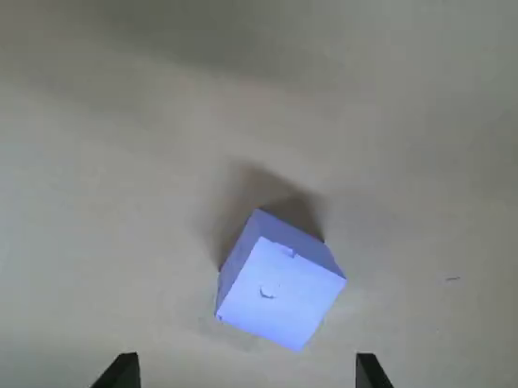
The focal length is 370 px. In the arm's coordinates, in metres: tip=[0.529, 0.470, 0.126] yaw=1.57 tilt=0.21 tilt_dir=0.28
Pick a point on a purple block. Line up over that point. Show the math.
Purple block: at (281, 278)
Going straight down, the gripper lands at: (250, 288)
Offset right in the image ≈ 0.018 m
Offset up in the image ≈ 0.006 m
Image right, in the arm's axes = (cos(yaw), sin(yaw)) = (cos(1.57), sin(1.57)) = (0.001, 1.000)
Image up, in the arm's axes = (-sin(yaw), cos(yaw)) = (-1.000, 0.001)
Move = offset right · image right + offset up · image up = 0.018 · (0.001, 1.000) + 0.006 · (-1.000, 0.001) = (-0.006, 0.018) m
Target = tip + move = (0.529, 0.470) + (-0.006, 0.018) = (0.523, 0.488) m
Distance to move = √((-0.006)² + 0.018²) = 0.019 m
Lined up to begin with (within 0.02 m)? 0.019 < 0.02, so yes
